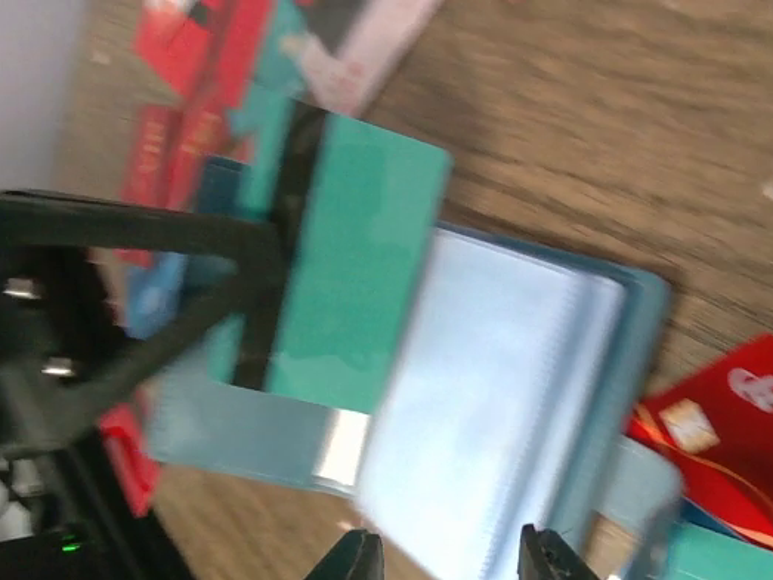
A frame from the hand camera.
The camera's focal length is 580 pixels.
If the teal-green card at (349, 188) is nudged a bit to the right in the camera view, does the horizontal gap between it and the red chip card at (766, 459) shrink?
Yes

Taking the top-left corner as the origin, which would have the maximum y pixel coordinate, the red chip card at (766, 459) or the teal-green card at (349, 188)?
The red chip card

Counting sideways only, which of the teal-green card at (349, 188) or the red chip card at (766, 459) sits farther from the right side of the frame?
The teal-green card

